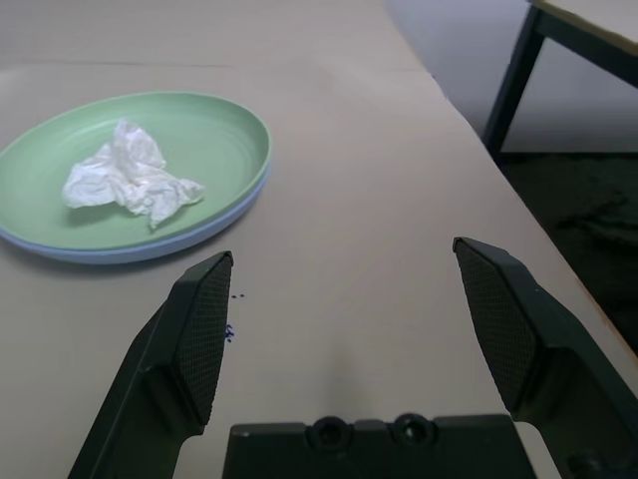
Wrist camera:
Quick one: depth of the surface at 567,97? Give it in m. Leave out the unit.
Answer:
1.45
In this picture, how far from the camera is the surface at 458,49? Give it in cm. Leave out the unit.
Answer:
135
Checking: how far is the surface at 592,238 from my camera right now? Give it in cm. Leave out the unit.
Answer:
129
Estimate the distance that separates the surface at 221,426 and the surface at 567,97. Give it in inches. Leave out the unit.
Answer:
68
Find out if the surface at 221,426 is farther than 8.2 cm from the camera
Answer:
yes
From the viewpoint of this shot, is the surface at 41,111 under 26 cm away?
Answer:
no
